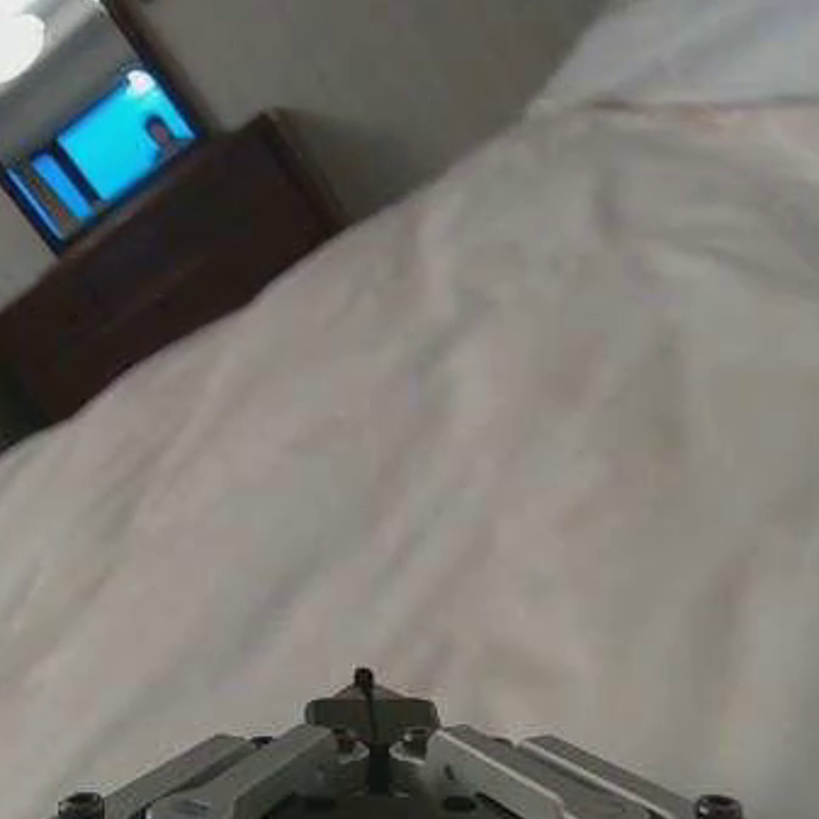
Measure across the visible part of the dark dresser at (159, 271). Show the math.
Real span ≈ 116.7 cm
Endpoints: (15, 384), (305, 158)
Apparent span = √((305 - 15)² + (384 - 158)²) = 368 px
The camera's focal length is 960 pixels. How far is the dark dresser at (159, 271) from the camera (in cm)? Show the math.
Distance = focal length · real span / apparent span = 960 · 116.7 / 368 = 304.4 cm
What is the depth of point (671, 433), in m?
0.37
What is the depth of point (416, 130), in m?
3.20
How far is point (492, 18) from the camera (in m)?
3.06
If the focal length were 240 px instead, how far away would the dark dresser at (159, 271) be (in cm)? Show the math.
Distance = focal length · real span / apparent span = 240 · 116.7 / 368 = 76.1 cm
